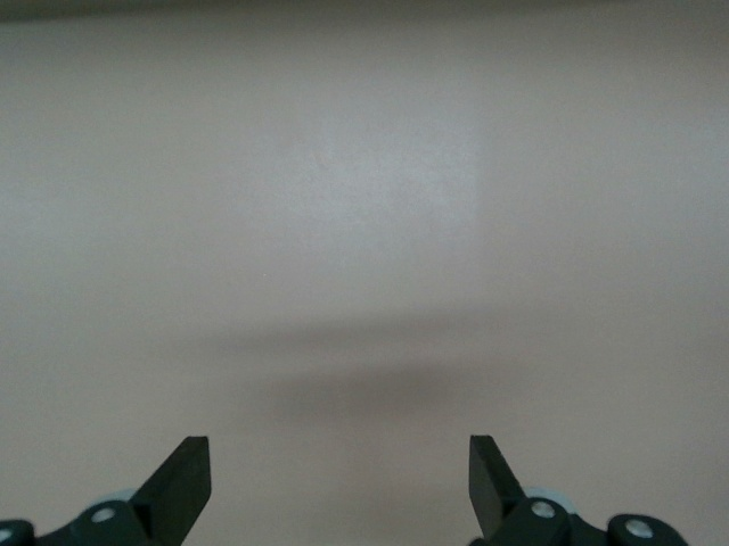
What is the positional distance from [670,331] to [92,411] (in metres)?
0.759

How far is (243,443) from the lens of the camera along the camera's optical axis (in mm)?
575

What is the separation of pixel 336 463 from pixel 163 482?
0.495 m

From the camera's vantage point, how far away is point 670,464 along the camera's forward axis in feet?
1.895

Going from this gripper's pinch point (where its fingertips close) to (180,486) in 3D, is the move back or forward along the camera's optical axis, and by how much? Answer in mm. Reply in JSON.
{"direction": "back", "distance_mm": 37}

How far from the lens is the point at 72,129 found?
0.549 m

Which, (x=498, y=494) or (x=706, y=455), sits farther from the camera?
(x=706, y=455)

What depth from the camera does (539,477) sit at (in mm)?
578

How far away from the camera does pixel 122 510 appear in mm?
106

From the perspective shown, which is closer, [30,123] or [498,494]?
[498,494]

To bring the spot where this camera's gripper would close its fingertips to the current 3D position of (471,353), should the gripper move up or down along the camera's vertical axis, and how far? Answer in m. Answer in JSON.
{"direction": "down", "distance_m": 0.035}

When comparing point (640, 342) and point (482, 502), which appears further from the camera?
point (640, 342)

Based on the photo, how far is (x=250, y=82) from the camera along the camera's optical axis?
54.5 centimetres

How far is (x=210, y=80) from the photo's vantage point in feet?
1.787

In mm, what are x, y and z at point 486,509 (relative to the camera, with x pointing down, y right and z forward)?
(67, 35, 127)

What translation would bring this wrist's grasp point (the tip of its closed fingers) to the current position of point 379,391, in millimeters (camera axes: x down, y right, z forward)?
(85, 26, 407)

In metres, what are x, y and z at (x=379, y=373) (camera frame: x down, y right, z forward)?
(0.123, 0.015, 0.569)

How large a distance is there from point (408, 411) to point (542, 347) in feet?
0.630

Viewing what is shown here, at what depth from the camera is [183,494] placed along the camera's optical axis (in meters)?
0.129

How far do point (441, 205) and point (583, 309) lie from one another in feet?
0.747

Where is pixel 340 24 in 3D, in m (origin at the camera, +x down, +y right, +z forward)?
(-0.313, -0.035, 0.540)

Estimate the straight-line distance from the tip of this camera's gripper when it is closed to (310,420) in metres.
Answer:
0.432

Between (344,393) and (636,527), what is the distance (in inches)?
19.45

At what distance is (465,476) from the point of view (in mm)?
576

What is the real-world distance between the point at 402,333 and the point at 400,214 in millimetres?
152
